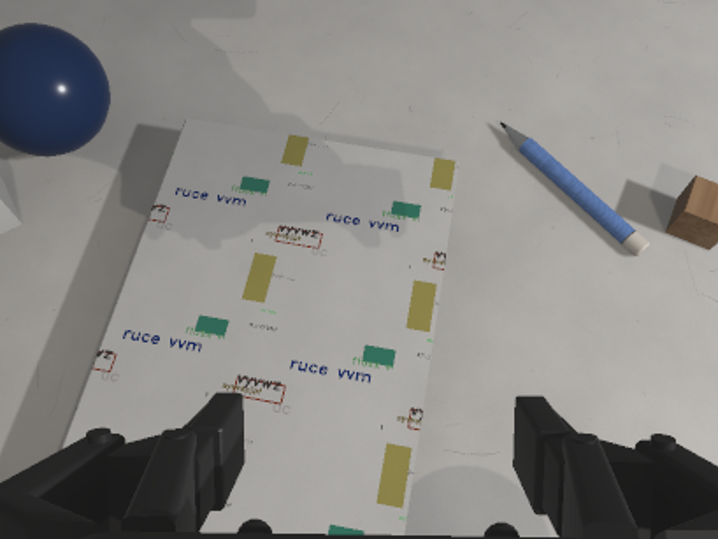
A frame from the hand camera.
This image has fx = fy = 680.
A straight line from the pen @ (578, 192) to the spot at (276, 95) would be 178 millimeters long.
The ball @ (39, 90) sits 324 millimeters from the camera.
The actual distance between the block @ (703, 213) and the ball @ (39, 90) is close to 327 millimeters.
